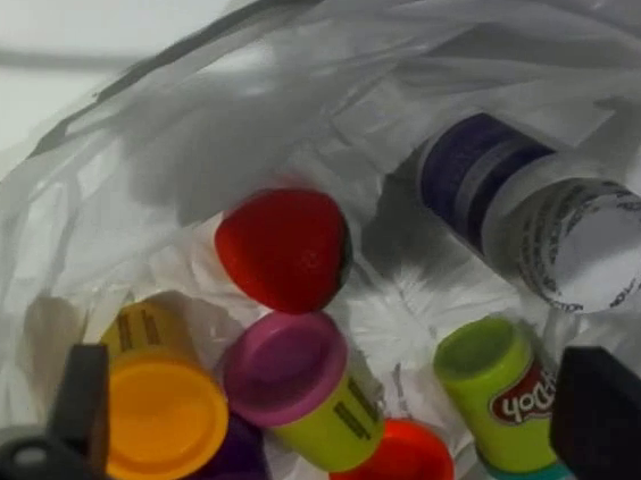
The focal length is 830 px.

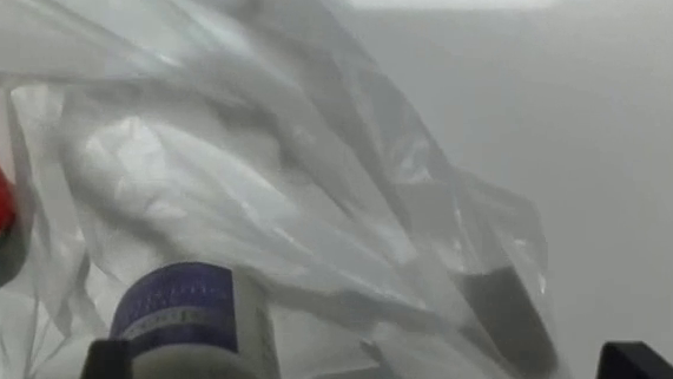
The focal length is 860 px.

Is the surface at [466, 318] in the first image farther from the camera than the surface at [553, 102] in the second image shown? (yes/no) yes
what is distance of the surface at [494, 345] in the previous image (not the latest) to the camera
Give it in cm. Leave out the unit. 34.9
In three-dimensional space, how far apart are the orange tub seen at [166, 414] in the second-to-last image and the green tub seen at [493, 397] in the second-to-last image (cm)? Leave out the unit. 13.4
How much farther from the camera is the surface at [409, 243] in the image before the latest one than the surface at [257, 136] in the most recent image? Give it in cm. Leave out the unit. 11.7
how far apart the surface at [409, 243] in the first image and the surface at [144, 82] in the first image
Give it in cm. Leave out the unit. 13.6
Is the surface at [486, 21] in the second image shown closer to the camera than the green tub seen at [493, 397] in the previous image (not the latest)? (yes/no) yes
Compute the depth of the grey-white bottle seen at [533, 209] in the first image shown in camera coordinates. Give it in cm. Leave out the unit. 26.7
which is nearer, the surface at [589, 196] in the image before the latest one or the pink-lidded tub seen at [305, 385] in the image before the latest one surface at [589, 196] in the image before the latest one
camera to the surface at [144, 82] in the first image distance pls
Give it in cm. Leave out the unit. 25.0
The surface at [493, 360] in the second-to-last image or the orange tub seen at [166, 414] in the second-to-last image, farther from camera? surface at [493, 360] in the second-to-last image
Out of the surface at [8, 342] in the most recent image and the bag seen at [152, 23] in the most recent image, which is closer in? bag seen at [152, 23] in the most recent image
